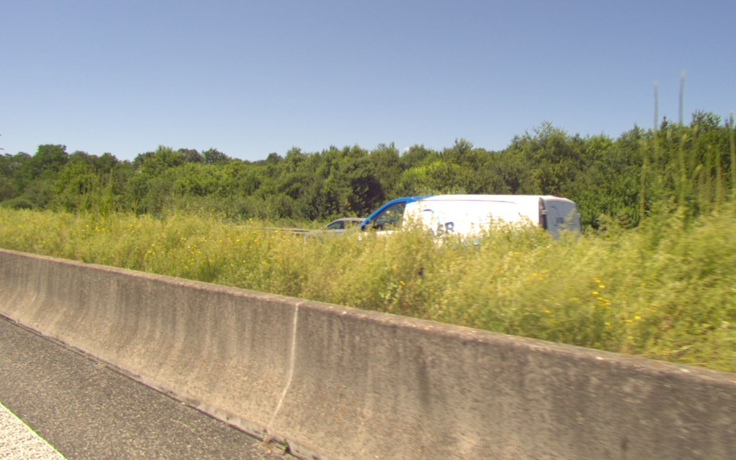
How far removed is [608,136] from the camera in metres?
58.6

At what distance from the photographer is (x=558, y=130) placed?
58.4 m

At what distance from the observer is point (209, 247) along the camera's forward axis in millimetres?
6169

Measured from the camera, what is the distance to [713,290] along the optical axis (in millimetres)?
2924

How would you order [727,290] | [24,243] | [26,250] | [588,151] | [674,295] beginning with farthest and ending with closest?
[588,151]
[24,243]
[26,250]
[674,295]
[727,290]

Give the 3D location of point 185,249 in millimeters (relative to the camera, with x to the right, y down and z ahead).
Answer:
(-2294, 227, 6740)

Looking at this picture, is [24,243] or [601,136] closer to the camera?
[24,243]

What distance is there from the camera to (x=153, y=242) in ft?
21.8

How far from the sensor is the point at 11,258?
757cm

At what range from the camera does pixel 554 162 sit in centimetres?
5775

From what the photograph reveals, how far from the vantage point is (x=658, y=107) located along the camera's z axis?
10.9ft

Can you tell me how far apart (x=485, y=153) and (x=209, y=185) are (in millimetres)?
41355

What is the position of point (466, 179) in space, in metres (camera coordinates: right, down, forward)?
(8.66, -4.34, 46.14)

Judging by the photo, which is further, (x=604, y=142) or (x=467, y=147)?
(x=467, y=147)

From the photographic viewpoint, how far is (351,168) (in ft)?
258

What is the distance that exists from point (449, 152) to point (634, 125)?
27.8 m

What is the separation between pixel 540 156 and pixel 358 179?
2843 cm

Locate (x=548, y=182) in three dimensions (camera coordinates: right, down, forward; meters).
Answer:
(17.80, -4.64, 52.00)

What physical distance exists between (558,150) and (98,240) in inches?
2285

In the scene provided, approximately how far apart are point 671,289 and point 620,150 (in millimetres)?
56128

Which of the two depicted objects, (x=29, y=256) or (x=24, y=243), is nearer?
(x=29, y=256)

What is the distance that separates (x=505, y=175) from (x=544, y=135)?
9.33 metres

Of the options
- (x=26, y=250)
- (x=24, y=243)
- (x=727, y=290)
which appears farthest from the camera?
(x=24, y=243)
